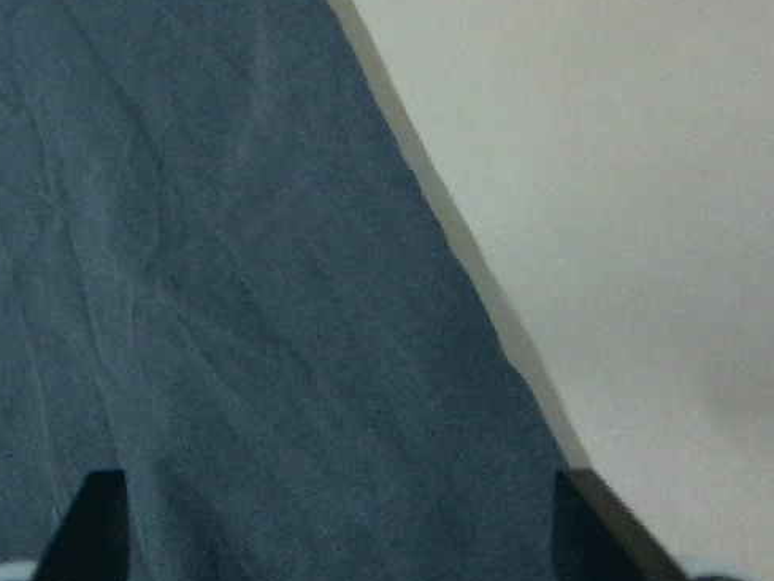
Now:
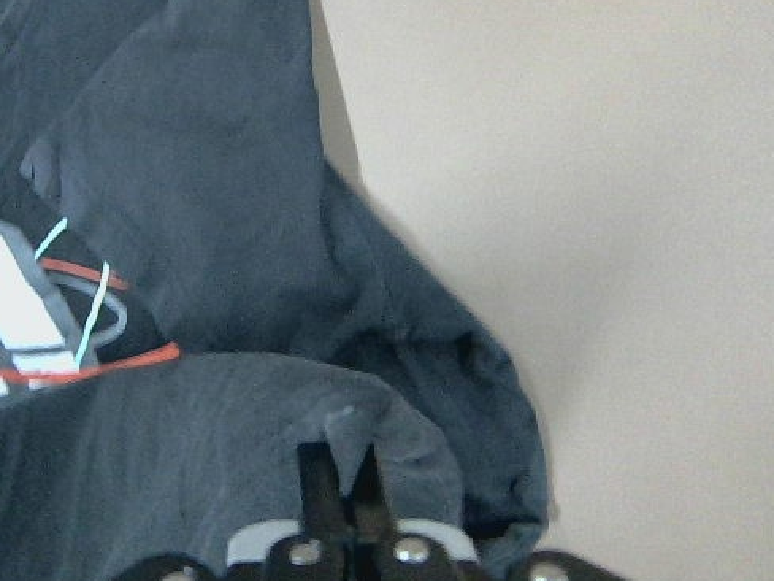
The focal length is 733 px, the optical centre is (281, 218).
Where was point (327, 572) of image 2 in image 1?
on the gripper
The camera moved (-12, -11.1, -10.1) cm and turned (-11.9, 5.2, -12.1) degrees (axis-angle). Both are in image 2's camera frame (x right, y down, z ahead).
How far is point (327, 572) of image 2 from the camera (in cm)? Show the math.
Match in image 1: it moves with the camera, so can't triangulate
Depth ~ 10.3 cm
